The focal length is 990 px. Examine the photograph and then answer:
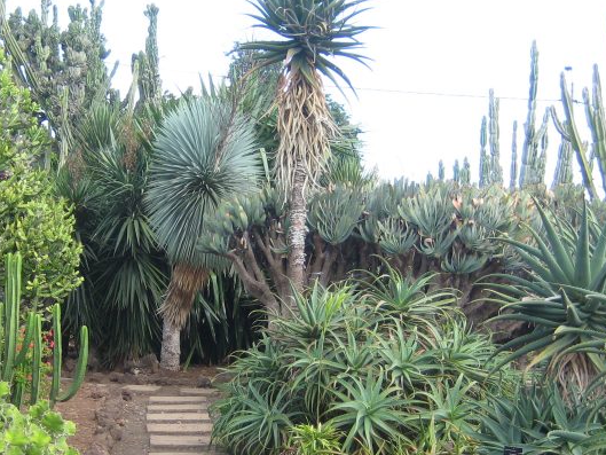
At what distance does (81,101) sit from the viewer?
17.0 m

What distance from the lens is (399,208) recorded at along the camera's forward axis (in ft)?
36.3

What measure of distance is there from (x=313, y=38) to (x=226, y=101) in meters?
3.20

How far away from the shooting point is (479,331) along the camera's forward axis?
9812mm

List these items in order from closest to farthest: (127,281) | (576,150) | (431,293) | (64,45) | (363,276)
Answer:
(576,150) < (431,293) < (363,276) < (127,281) < (64,45)

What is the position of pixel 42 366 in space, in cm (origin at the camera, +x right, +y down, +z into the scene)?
(-245, 130, 917)

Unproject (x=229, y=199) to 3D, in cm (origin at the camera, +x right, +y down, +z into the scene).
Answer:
(-92, -34, 1250)

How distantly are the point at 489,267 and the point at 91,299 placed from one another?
20.1ft

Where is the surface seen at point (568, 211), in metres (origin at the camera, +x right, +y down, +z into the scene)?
(3.32, -0.19, 12.79)

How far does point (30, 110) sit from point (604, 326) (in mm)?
8514

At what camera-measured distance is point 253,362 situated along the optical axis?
29.2ft

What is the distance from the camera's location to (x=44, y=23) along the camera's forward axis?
17008mm

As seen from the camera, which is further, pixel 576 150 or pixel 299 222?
pixel 299 222

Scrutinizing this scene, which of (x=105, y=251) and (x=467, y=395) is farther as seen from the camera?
(x=105, y=251)

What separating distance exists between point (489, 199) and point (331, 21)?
261 centimetres

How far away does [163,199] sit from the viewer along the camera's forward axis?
1329 centimetres

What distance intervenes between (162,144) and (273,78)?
294 centimetres

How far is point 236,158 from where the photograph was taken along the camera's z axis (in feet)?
44.8

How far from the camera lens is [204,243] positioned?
1208 cm

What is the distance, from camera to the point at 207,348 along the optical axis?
1538 centimetres

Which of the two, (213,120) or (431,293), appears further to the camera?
(213,120)

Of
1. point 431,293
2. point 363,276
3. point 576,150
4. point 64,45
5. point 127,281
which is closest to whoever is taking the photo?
point 576,150

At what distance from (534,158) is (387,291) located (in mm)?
15191
